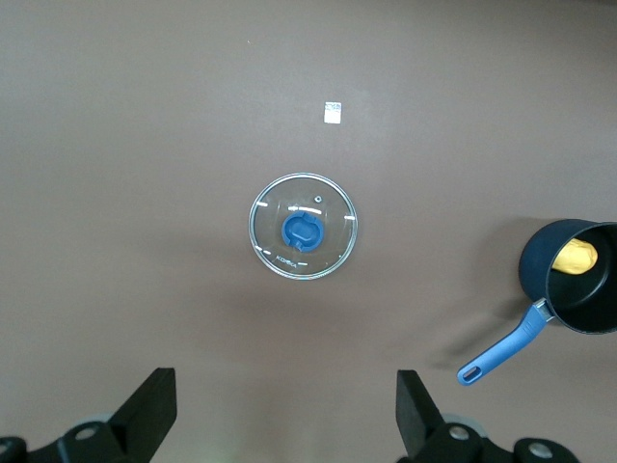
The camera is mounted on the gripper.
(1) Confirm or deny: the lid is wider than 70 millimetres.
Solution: yep
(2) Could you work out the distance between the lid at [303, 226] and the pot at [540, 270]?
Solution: Roughly 363 millimetres.
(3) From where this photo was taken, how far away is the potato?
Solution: 566 millimetres.
